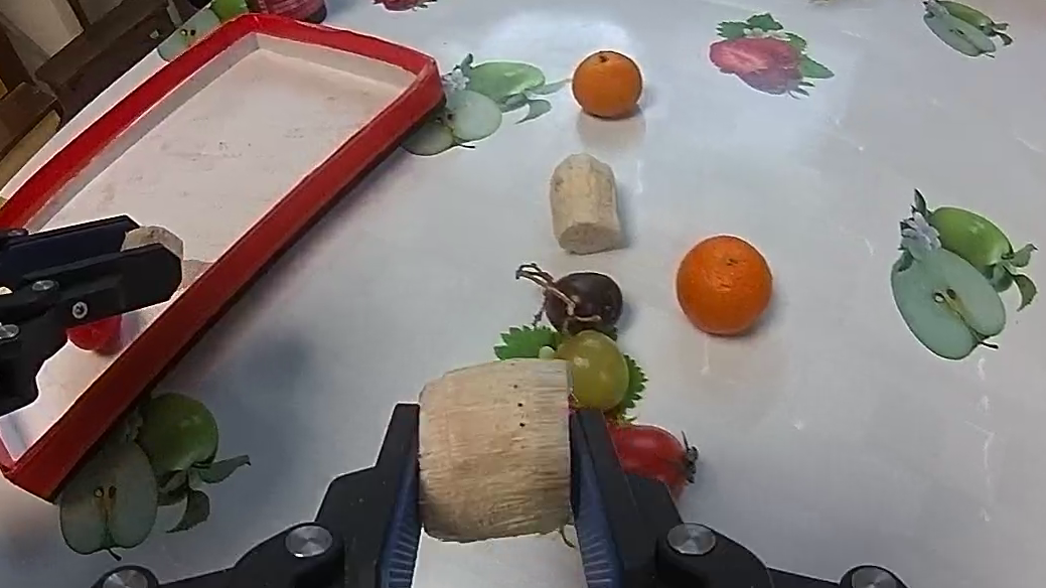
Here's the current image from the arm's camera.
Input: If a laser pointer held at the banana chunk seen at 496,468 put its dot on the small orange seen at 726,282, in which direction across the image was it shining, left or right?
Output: right
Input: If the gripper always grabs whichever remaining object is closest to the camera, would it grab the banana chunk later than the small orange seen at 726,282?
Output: no
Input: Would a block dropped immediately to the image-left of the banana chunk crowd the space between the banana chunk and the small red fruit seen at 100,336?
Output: yes
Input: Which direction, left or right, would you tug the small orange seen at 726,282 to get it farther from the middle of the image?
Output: right
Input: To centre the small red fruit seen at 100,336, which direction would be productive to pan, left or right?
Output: left
